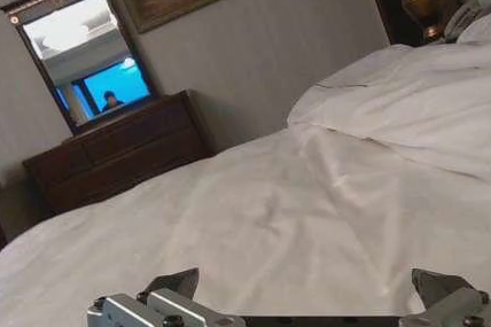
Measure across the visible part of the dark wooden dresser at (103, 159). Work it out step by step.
True span ≈ 110.4 cm
Edge pixels: (38, 186), (196, 121)
Apparent span = √((196 − 38)² + (186 − 121)²) = 171 px
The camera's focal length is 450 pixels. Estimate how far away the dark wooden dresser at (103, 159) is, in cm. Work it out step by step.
Distance = focal length × true span / apparent span = 450 × 110.4 / 171 = 290.5 cm
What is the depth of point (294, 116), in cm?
151.6
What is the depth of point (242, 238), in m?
0.609
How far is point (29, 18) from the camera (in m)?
3.068
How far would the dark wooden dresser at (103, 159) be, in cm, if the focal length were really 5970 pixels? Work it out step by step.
Distance = focal length × true span / apparent span = 5970 × 110.4 / 171 = 3854.3 cm
